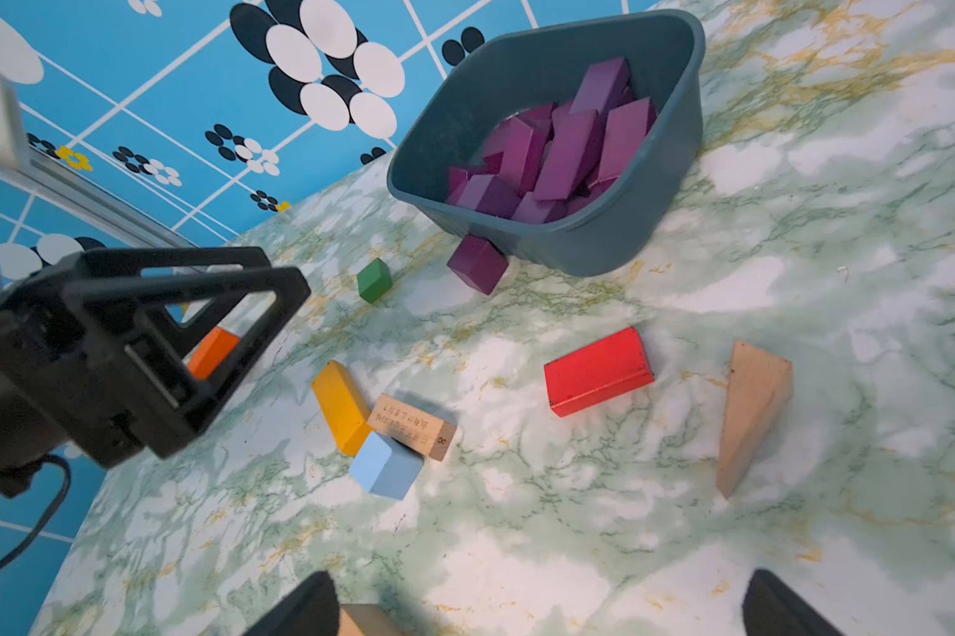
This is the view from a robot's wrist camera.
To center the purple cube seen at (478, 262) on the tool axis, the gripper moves 4.0 centimeters to the left and 0.6 centimeters up.
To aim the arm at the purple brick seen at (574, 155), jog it 2.7 centimeters to the right and 7.4 centimeters up.
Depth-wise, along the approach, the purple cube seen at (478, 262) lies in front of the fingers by 24.5 centimeters.
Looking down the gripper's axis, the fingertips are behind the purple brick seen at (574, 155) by 23.2 centimeters.
